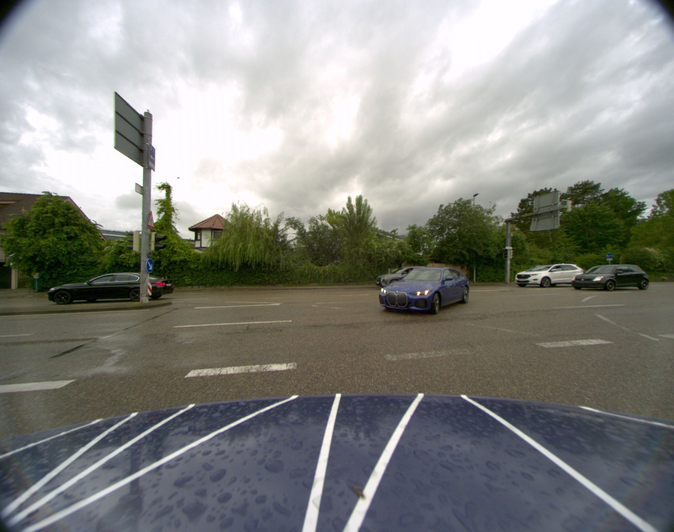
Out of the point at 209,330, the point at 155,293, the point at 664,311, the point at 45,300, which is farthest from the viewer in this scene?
the point at 45,300

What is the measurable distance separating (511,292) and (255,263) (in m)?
18.8

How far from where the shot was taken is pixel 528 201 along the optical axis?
40.9 m

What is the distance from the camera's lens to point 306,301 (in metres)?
11.9

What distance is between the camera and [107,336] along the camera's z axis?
19.6 ft

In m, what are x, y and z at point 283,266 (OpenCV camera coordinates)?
(-4.76, 0.10, 21.82)

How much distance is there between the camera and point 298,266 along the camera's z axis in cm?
2257

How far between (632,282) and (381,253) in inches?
601

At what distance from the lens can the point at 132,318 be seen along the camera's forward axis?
8234mm

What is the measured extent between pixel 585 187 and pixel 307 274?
7166cm

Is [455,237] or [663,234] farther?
[663,234]

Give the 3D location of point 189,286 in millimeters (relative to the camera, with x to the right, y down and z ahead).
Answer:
(-12908, 1821, 21449)

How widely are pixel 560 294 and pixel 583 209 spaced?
55767 mm

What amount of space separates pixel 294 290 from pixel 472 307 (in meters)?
13.7

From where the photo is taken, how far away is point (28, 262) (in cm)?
1788

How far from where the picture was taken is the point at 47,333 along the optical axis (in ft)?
20.9

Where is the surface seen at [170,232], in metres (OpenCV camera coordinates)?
(-14.18, -2.86, 21.01)

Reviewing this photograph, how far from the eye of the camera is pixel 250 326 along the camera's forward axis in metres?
6.76

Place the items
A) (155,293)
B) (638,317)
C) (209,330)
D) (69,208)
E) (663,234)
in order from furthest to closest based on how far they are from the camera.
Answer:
(663,234) > (69,208) > (155,293) > (638,317) > (209,330)

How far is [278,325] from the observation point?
685 centimetres

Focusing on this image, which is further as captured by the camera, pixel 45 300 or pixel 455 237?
pixel 455 237

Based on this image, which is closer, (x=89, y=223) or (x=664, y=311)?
(x=664, y=311)

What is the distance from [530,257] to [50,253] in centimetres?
4575
